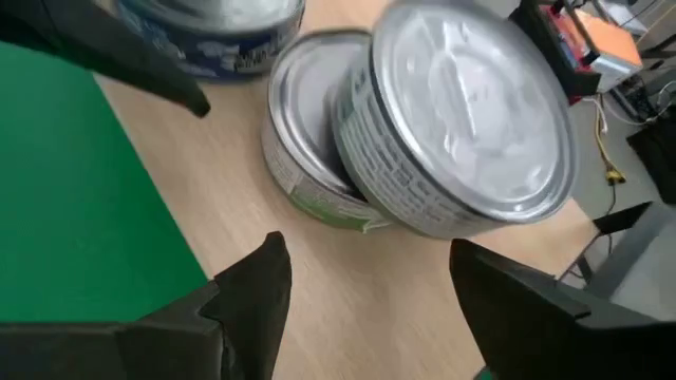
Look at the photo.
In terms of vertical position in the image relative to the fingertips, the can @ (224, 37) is further up.
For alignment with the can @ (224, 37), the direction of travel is left.
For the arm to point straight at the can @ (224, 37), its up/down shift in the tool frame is 6.6 cm up.
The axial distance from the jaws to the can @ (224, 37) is 5.4 cm.
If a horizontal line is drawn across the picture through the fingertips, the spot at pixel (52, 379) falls below it.
